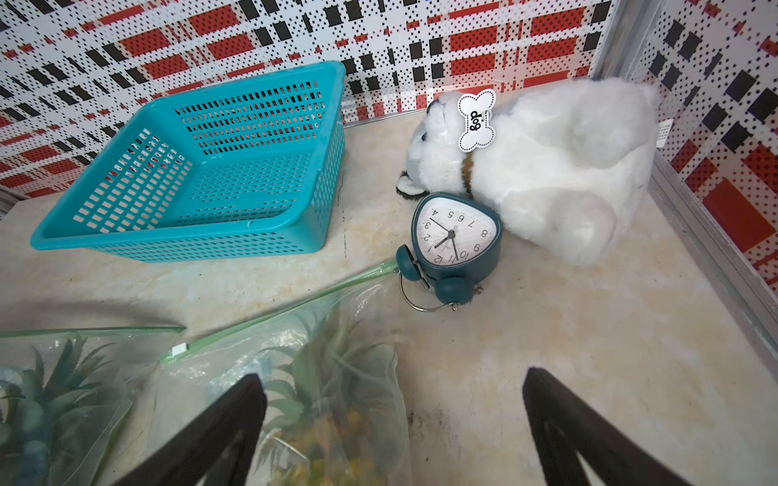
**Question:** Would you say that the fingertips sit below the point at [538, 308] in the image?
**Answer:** yes

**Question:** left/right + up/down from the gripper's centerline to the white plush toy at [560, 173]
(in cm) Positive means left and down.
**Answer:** -13.7, -3.3

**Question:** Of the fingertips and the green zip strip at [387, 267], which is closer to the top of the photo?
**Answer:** the green zip strip at [387, 267]

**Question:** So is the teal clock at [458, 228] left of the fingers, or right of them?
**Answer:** right

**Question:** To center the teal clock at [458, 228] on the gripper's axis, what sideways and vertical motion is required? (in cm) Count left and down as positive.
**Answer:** -6.2, 2.1

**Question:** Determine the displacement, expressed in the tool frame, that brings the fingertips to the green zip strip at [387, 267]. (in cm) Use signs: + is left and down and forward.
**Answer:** 0.7, 8.1, 20.7

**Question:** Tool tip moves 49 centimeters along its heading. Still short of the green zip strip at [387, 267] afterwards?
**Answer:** no

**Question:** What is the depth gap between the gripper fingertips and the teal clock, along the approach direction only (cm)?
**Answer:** 17.8

